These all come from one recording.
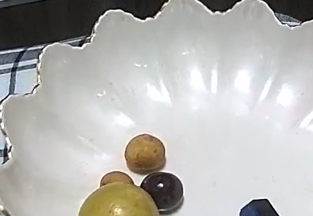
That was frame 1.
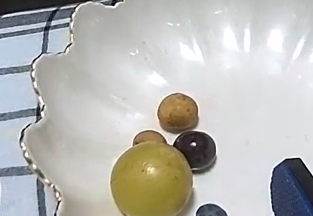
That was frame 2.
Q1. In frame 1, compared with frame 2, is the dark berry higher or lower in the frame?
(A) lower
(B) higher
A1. (A) lower

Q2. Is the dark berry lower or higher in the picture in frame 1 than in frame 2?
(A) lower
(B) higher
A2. (A) lower

